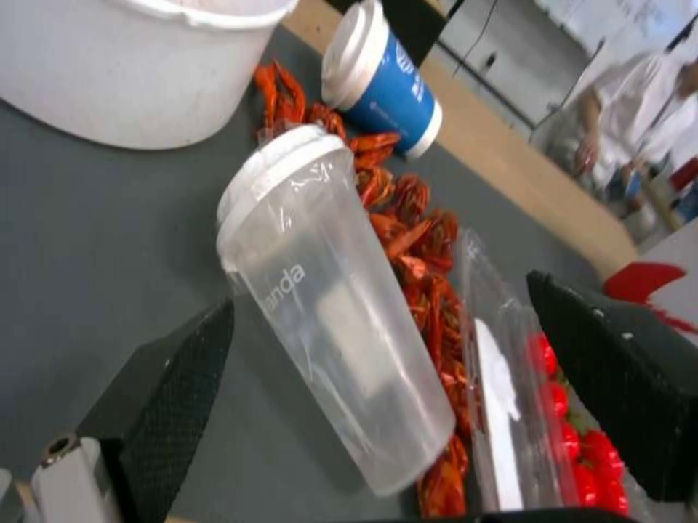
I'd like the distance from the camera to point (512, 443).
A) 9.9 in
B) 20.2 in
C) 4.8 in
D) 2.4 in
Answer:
A
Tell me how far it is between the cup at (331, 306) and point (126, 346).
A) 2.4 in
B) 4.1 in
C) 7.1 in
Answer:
B
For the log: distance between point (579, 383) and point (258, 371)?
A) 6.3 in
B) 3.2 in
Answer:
A
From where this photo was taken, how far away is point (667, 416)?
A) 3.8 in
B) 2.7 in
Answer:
B
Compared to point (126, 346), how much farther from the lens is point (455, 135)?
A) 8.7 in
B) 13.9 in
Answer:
B
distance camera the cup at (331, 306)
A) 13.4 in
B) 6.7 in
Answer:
B
